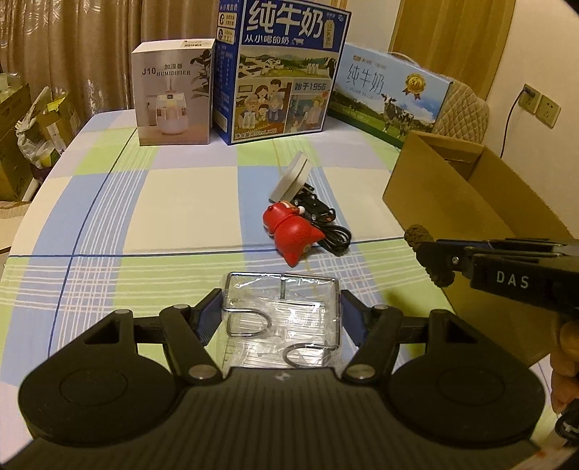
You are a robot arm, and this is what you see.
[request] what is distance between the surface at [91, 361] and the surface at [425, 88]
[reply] 25.7 in
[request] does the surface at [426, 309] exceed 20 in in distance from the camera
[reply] no
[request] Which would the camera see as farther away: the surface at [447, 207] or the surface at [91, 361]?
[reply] the surface at [447, 207]
